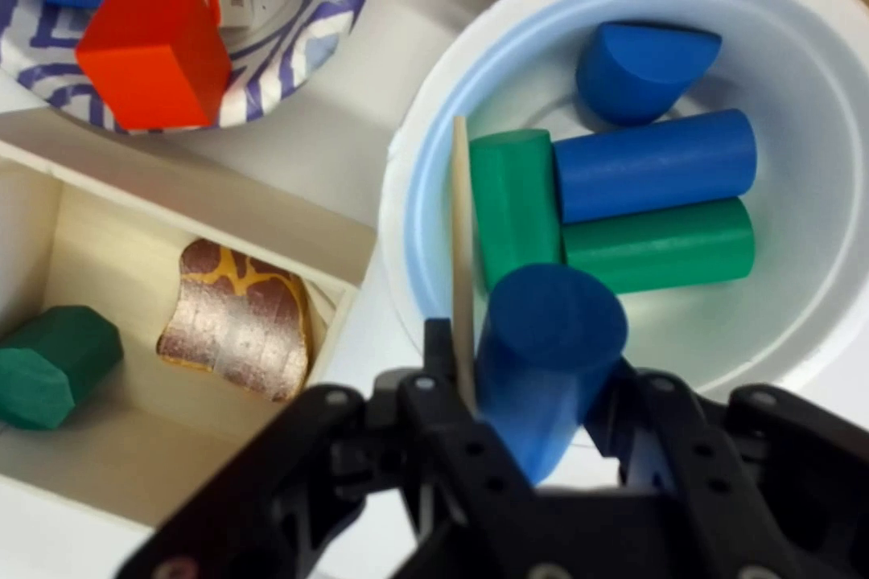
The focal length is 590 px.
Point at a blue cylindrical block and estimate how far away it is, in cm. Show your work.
Position in the image: (553, 322)
Opposite edges: (482, 332), (594, 399)
Apparent span = sqrt((594 - 482)**2 + (399 - 332)**2) = 131 px
True span ~ 3.0 cm
Distance from the camera = focal length * true span / apparent span = 590 * 3.0 / 131 = 13.5 cm
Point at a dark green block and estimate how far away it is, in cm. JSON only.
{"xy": [52, 366], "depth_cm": 23.4}
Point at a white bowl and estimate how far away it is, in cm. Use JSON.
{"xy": [817, 145], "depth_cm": 19.8}
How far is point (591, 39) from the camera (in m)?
0.195
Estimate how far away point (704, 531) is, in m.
0.077
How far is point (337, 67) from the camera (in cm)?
22.5
